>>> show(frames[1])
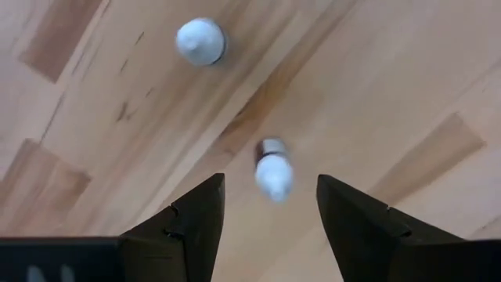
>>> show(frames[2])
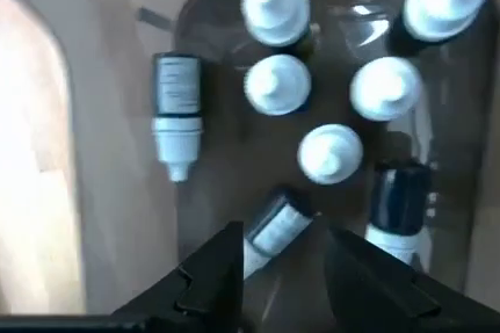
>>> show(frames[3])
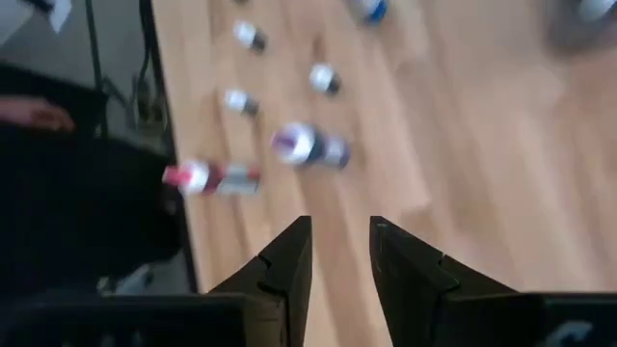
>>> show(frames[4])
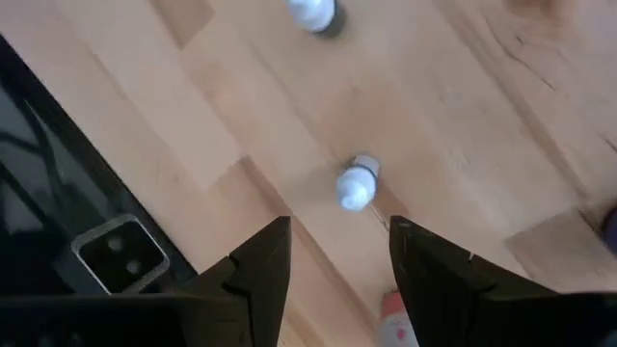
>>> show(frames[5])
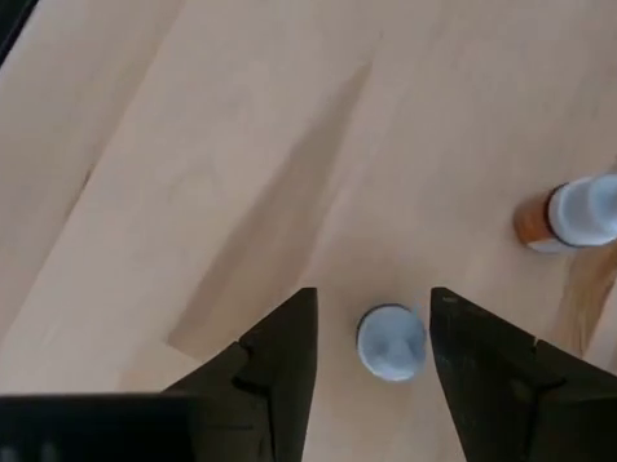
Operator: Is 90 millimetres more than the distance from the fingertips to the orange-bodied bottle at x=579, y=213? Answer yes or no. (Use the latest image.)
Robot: yes
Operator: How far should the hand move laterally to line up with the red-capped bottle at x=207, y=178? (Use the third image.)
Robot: left: 116 millimetres
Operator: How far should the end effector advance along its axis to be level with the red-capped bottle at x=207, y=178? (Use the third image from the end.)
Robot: 191 millimetres
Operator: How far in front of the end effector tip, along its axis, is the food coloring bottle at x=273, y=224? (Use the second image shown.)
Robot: 29 millimetres
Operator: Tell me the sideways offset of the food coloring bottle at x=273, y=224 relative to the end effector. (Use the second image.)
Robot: left: 4 millimetres
